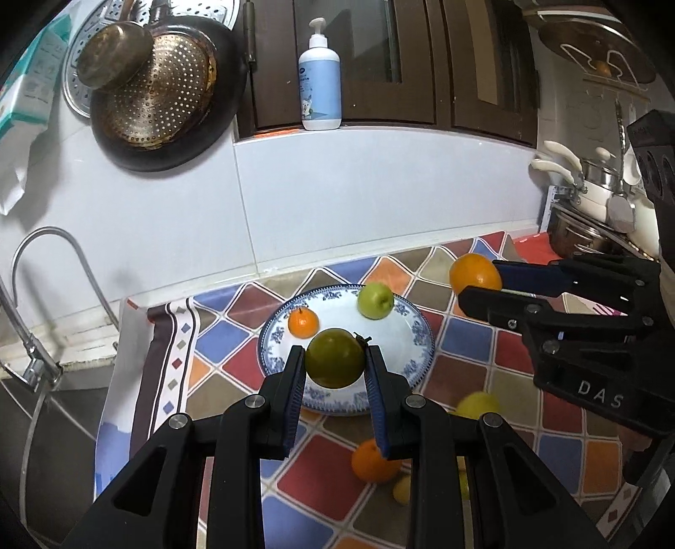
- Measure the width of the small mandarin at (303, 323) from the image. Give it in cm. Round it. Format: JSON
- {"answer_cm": 4}
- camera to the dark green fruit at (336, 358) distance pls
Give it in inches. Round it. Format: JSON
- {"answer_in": 4}
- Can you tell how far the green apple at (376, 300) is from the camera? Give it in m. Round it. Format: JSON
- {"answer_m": 0.33}
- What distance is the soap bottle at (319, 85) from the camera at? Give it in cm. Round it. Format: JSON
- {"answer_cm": 28}
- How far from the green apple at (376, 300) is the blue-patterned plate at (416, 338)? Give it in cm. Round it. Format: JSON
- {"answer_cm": 7}
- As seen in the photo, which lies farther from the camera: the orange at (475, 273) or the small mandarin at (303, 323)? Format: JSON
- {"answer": "small mandarin"}
